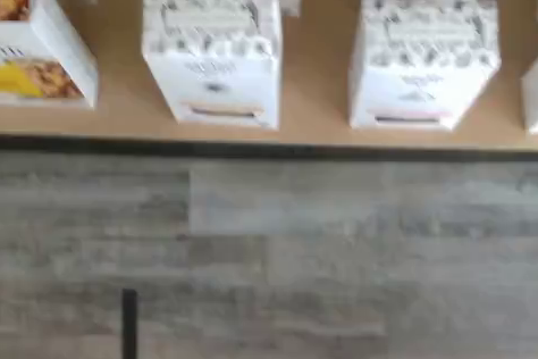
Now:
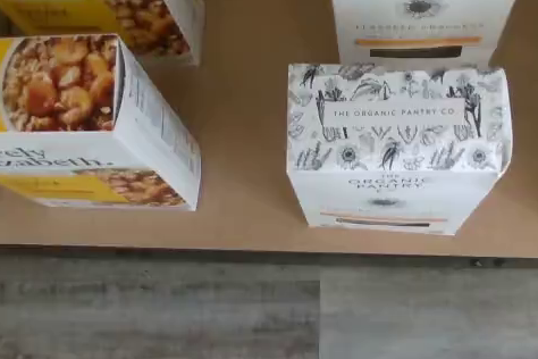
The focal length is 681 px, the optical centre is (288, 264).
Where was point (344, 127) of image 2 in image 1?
[178, 27]
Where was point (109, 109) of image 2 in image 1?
[27, 9]
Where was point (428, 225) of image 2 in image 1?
[253, 115]
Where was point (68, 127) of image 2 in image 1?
[0, 21]
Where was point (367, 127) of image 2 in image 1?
[192, 27]
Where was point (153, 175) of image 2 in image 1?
[59, 67]
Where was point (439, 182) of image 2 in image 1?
[241, 67]
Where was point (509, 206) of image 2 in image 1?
[314, 109]
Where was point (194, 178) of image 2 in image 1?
[92, 82]
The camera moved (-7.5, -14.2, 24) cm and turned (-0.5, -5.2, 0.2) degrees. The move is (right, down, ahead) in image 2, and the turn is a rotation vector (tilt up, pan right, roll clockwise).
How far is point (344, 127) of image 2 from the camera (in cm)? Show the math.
Same point in image 1: (178, 27)
Lens distortion: small
Without the rotation = (178, 27) rotated by (0.5, 5.2, -0.2) degrees = (240, 23)
Disparity in x = 240 − 344 = -104 px
Pixels from centre = 240 − 288 = -48 px
Depth = (focal length × move right − pixels from centre × move ahead) / disparity = (681 × (-7.5) − (-48) × 24) / (-104) = (-5107.5 − (-1152)) / (-104) = -3955.5 / (-104) = 38.0 cm
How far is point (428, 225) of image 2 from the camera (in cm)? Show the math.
Same point in image 1: (253, 115)
Lens distortion: small
Without the rotation = (253, 115) rotated by (0.5, 5.2, -0.2) degrees = (314, 109)
Disparity in y = 109 − 225 = -116 px
Pixels from centre = 109 − 264 = -155 px
Depth = (focal length × move down − pixels from centre × move ahead) / disparity = (681 × (-14.2) − (-155) × 24) / (-116) = (-9670.2 − (-3720)) / (-116) = -5950.2 / (-116) = 51.3 cm
